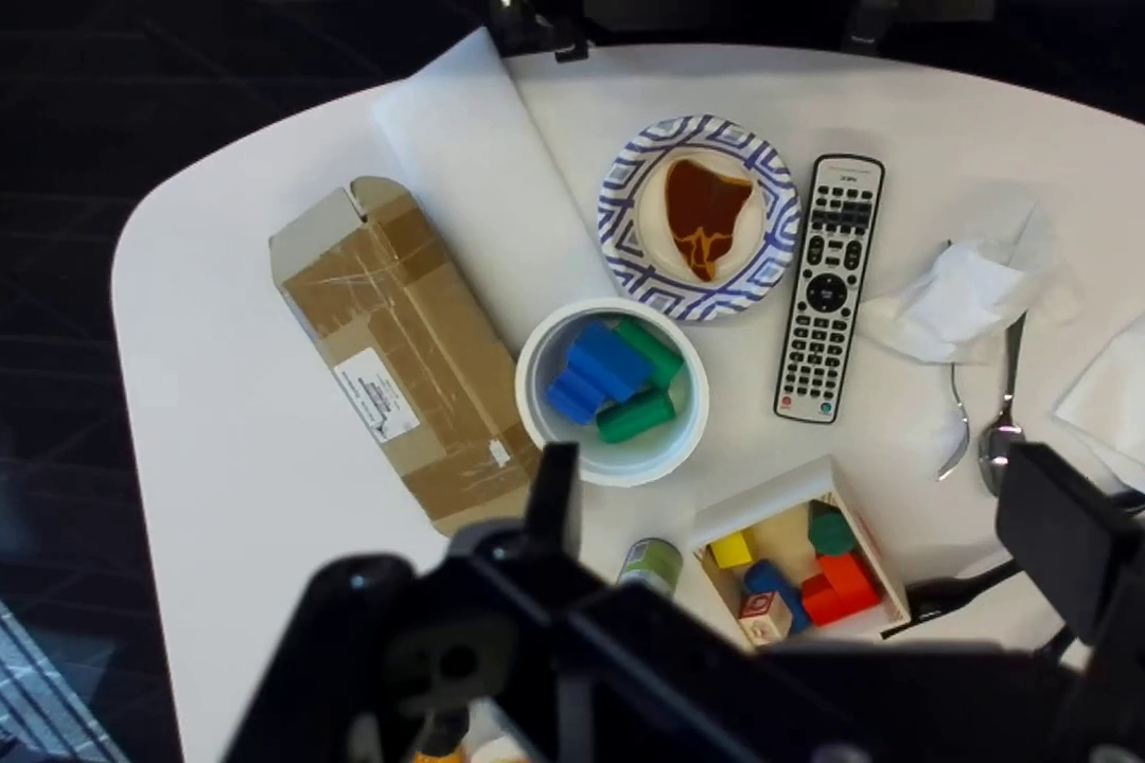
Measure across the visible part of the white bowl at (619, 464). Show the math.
True span ≈ 15.4 cm
Opposite edges: (535, 329), (692, 450)
Apparent span = sqrt((692 - 535)^2 + (450 - 329)^2) = 198 px
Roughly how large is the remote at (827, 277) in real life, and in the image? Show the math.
True span ≈ 20.6 cm
Opposite edges: (801, 421), (850, 155)
Apparent span = sqrt((850 - 801)^2 + (421 - 155)^2) = 270 px
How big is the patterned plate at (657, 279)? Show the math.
True span ≈ 15.3 cm
Opposite edges: (607, 172), (790, 264)
Apparent span = sqrt((790 - 607)^2 + (264 - 172)^2) = 205 px
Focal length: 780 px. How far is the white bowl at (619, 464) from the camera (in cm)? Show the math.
Distance = focal length * true span / apparent span = 780 * 15.4 / 198 = 60.7 cm
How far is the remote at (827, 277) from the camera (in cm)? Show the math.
Distance = focal length * true span / apparent span = 780 * 20.6 / 270 = 59.5 cm
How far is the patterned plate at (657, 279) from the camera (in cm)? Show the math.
Distance = focal length * true span / apparent span = 780 * 15.3 / 205 = 58.2 cm
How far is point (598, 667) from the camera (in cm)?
8.8
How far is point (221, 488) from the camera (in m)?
0.792
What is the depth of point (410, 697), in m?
0.111
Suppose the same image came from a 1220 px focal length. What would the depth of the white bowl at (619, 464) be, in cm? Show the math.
Distance = focal length * true span / apparent span = 1220 * 15.4 / 198 = 94.9 cm
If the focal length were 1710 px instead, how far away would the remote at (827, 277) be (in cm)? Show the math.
Distance = focal length * true span / apparent span = 1710 * 20.6 / 270 = 130.5 cm
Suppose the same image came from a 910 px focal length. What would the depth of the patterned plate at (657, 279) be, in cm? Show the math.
Distance = focal length * true span / apparent span = 910 * 15.3 / 205 = 67.9 cm
